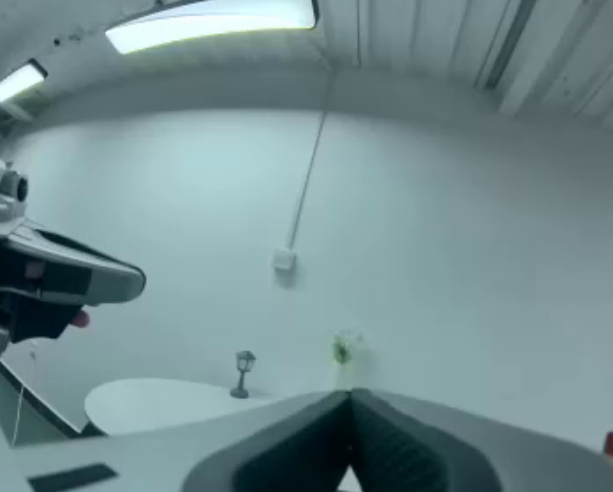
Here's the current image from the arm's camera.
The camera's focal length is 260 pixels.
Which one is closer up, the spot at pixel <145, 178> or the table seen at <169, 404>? The table seen at <169, 404>
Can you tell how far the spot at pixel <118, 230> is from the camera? Approx. 145.2 cm
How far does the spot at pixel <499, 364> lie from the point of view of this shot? Approx. 86.6 cm
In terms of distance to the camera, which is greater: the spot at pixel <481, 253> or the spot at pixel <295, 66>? The spot at pixel <295, 66>
